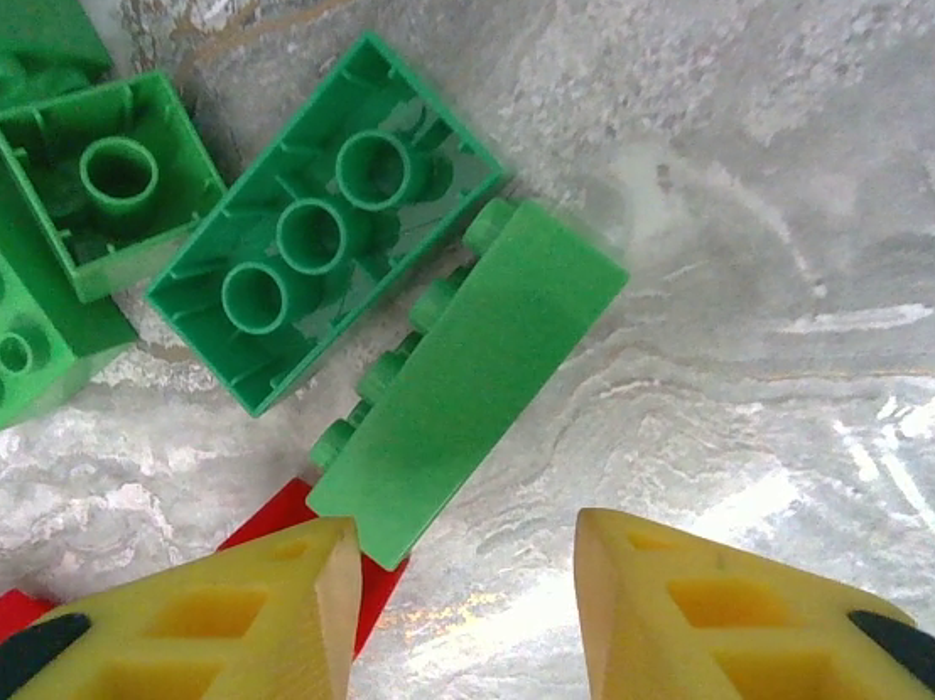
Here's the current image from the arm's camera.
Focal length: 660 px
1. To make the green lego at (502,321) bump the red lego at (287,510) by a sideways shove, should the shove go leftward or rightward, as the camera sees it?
leftward
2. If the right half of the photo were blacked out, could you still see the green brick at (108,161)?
yes
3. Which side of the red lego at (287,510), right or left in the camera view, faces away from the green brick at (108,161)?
right
